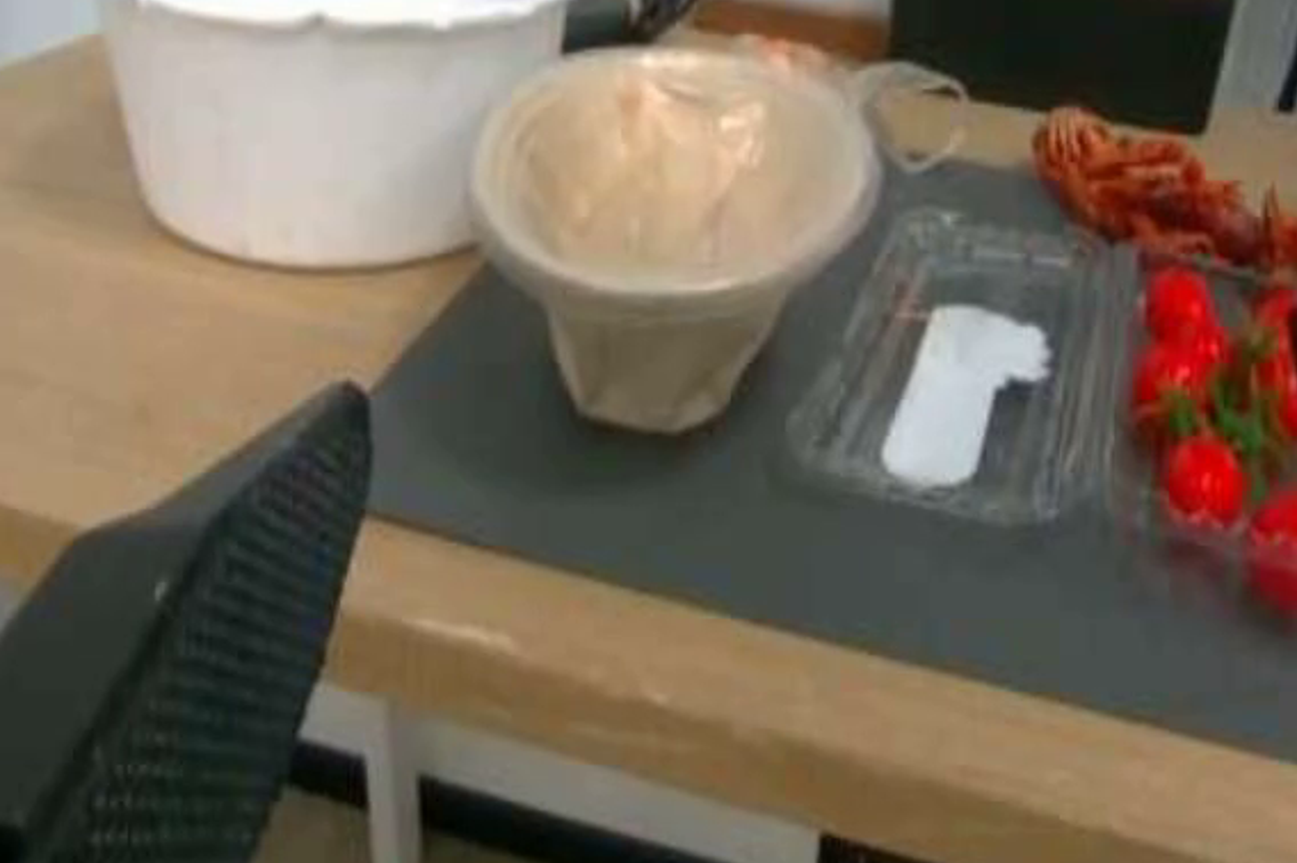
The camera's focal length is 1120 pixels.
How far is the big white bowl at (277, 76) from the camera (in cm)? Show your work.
Actual size ≈ 17.4 cm
Opposite edges: (115, 76), (526, 76)
Size in pixels = 526 − 115 = 411 px
Distance = focal length × actual size ÷ size in pixels = 1120 × 17.4 ÷ 411 = 47.4 cm
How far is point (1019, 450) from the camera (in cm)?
40.9
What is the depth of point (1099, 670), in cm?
33.3
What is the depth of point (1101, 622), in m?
0.352
